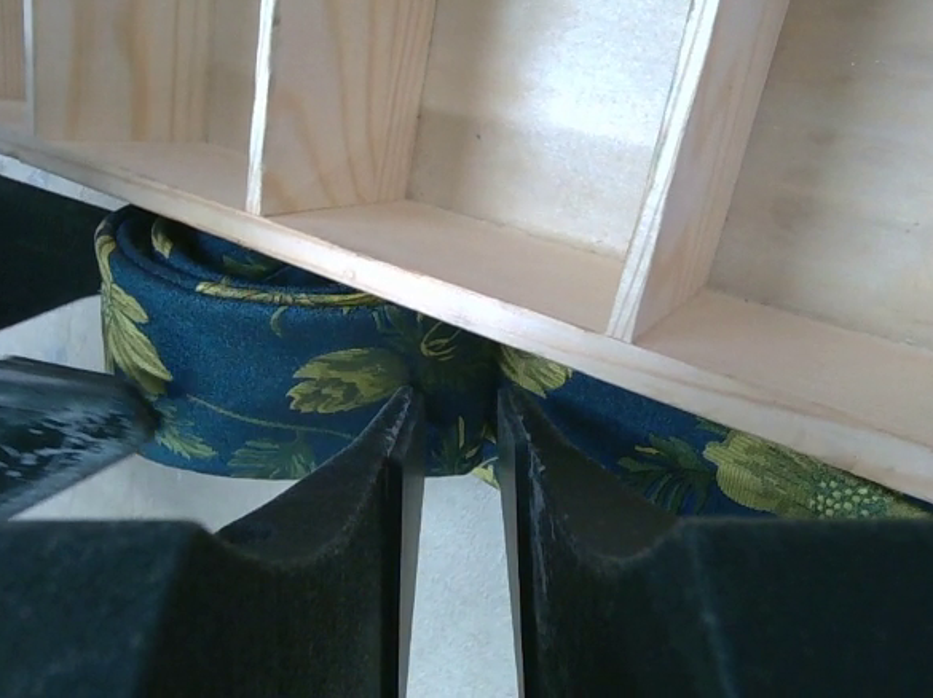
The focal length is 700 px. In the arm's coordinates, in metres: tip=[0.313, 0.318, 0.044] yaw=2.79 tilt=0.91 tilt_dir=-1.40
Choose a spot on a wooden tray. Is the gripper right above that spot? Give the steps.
Wooden tray: pixel (790, 223)
Going straight down, the gripper lands at: (464, 396)
Error right in the image ≈ 0.060 m
Error up in the image ≈ 0.038 m
Image right, in the arm's axes = (cos(yaw), sin(yaw)) = (cos(2.79), sin(2.79)) = (-0.939, 0.344)
Image up, in the arm's axes = (-sin(yaw), cos(yaw)) = (-0.344, -0.939)
Move = error right × image right + error up × image up = 0.060 × (-0.939, 0.344) + 0.038 × (-0.344, -0.939) = (-0.069, -0.015) m
Target = tip + move = (0.313, 0.318) + (-0.069, -0.015) = (0.244, 0.303) m
Distance to move = √((-0.069)² + (-0.015)²) = 0.071 m
Lined up (within 0.02 m)? 0.071 ≥ 0.02, so no
